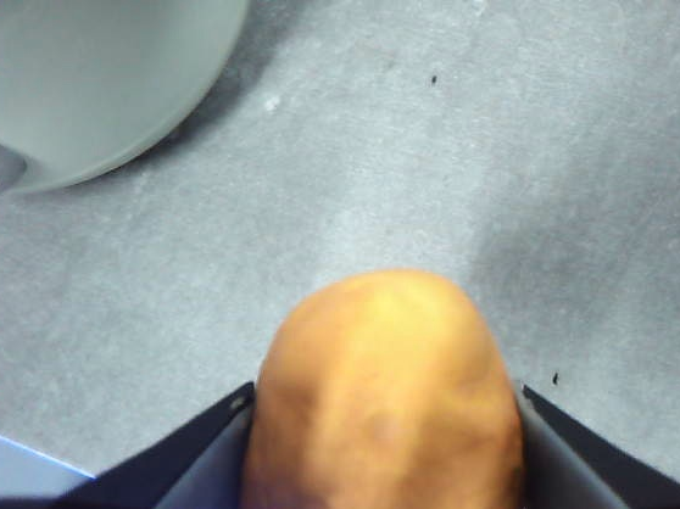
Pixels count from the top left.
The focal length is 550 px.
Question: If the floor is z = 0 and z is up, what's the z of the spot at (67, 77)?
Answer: 9.3 cm

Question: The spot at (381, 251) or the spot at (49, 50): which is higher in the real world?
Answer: The spot at (49, 50)

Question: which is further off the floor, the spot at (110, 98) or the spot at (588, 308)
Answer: The spot at (110, 98)

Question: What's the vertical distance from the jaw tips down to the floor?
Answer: 14.5 cm

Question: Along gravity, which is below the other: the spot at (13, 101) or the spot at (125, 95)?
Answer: The spot at (125, 95)

